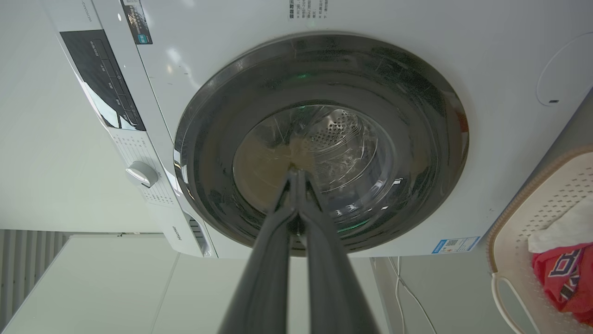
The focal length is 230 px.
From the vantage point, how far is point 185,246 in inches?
24.19

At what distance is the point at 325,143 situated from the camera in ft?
1.467

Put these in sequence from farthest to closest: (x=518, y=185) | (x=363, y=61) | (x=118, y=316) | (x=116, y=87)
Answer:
1. (x=118, y=316)
2. (x=518, y=185)
3. (x=116, y=87)
4. (x=363, y=61)

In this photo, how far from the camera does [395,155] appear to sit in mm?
396

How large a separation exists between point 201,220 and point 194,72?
1.127 feet

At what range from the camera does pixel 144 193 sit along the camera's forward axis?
50.5 centimetres

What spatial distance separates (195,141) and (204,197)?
0.123 meters

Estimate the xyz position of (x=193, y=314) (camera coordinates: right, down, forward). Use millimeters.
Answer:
(-468, 694, 1042)

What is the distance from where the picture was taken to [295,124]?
1.326ft

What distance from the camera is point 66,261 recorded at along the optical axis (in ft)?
4.114

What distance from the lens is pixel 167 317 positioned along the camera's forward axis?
103.4 cm

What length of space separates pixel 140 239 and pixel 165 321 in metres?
0.539

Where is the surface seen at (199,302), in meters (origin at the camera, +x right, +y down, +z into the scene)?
(-0.453, 0.660, 1.078)

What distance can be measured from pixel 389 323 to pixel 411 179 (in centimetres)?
119.0

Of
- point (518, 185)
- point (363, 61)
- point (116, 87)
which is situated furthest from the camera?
point (518, 185)

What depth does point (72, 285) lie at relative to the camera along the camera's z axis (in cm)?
114.4

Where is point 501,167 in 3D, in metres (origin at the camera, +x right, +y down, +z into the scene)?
(0.410, 0.005, 0.441)

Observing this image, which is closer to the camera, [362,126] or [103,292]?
[362,126]

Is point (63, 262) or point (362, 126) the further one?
point (63, 262)

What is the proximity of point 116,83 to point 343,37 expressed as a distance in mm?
361

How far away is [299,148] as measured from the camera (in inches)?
17.78

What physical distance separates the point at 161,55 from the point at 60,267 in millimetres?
1616
